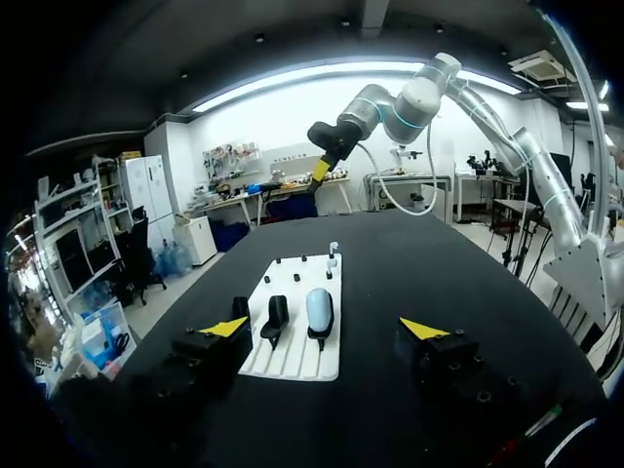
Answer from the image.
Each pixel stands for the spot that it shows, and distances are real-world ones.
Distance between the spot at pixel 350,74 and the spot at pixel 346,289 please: 355.7 cm
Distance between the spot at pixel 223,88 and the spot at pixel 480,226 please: 446.1 cm
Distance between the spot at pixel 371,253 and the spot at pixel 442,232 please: 22.8 cm
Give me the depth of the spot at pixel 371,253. 45.8 cm
